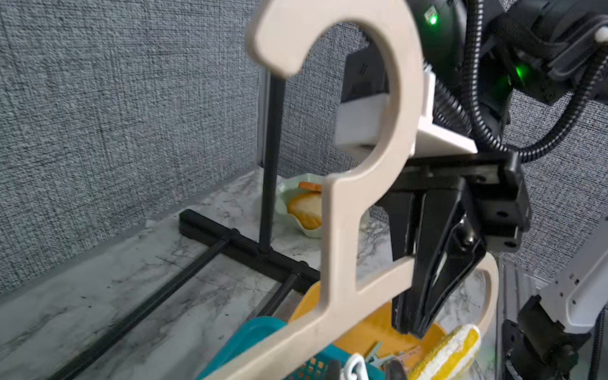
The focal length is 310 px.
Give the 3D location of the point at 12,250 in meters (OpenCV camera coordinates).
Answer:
(-0.411, 0.083, 0.525)

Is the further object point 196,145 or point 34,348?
point 196,145

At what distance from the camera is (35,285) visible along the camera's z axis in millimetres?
527

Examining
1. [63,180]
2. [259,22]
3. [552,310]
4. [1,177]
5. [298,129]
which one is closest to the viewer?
[259,22]

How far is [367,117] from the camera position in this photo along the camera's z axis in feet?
0.444

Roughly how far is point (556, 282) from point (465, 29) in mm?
401

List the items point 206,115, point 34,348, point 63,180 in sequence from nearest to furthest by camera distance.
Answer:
point 34,348
point 63,180
point 206,115

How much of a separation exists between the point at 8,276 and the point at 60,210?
0.104 m

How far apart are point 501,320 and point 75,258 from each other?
77.5 cm

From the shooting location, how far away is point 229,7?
703 millimetres

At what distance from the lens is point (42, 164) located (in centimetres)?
52.6

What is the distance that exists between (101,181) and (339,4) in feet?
2.035

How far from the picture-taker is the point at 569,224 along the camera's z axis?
2.001ft

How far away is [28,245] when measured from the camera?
1.773 ft

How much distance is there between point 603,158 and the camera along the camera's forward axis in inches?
21.28

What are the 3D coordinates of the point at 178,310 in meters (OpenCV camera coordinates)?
(-0.188, 0.177, 0.514)

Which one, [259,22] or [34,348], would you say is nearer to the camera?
[259,22]

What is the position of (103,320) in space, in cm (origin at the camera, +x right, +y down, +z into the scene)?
(-27.8, 17.6, 49.2)

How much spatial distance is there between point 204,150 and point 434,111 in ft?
2.226

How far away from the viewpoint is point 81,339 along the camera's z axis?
1.528 feet

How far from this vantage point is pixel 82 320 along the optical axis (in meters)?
0.489

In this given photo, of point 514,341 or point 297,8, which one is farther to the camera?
point 514,341

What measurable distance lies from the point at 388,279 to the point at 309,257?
50.0 centimetres
